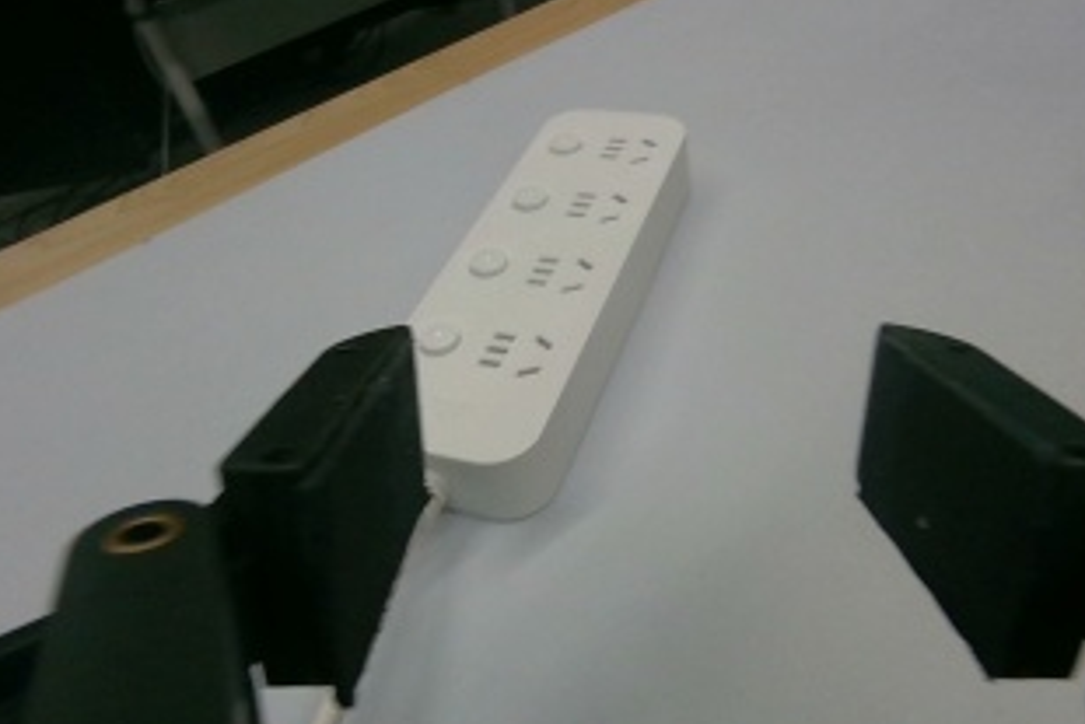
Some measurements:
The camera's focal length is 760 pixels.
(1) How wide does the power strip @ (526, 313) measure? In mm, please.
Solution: 74 mm
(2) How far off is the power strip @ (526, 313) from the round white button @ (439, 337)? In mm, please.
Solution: 32 mm
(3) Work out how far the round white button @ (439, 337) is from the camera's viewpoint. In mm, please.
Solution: 265 mm
